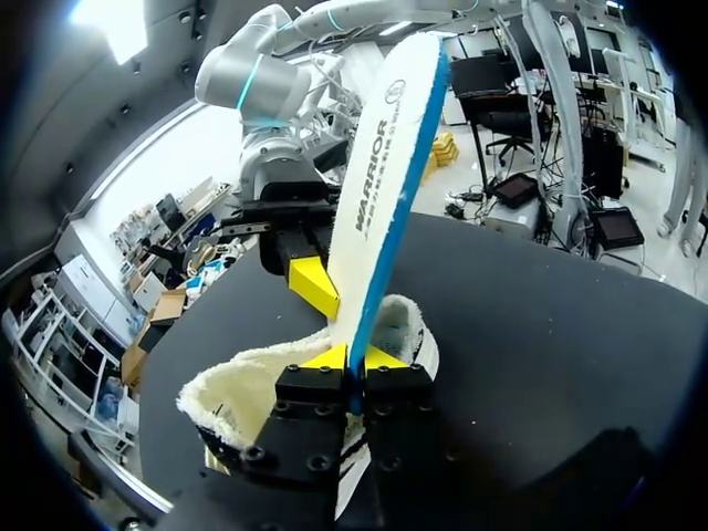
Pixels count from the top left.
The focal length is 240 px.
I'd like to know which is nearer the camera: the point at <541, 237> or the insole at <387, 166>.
Going with the insole at <387, 166>.
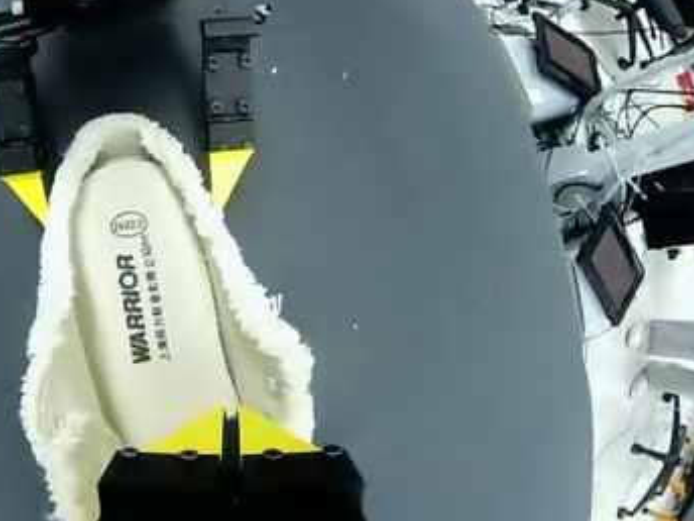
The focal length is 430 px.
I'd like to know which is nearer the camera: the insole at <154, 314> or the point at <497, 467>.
Going with the insole at <154, 314>.
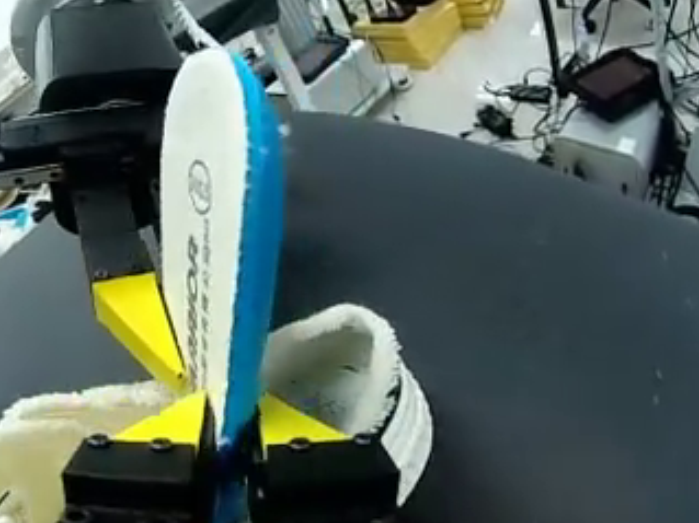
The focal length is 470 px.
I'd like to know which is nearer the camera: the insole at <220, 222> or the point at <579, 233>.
Going with the insole at <220, 222>.
